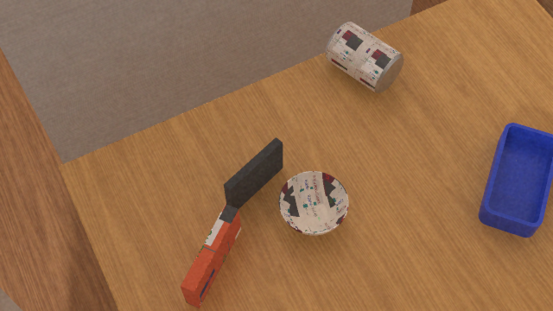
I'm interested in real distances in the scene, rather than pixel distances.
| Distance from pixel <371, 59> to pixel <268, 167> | 242 millimetres |
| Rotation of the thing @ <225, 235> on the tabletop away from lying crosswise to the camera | 65° |
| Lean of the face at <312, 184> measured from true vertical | 38° |
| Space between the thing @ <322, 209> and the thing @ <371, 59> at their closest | 177 millimetres |
